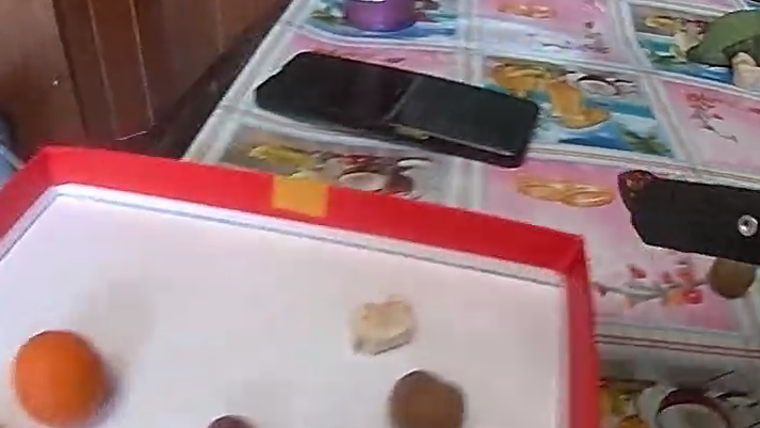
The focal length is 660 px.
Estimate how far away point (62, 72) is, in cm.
135.5
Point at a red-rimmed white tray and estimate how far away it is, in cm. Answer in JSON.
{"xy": [215, 288], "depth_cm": 26.8}
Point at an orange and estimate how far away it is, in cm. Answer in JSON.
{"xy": [61, 385], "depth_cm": 19.5}
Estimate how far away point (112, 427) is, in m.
0.214
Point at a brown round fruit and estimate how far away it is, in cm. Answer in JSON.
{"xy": [429, 409], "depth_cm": 21.0}
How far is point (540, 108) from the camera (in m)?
0.400
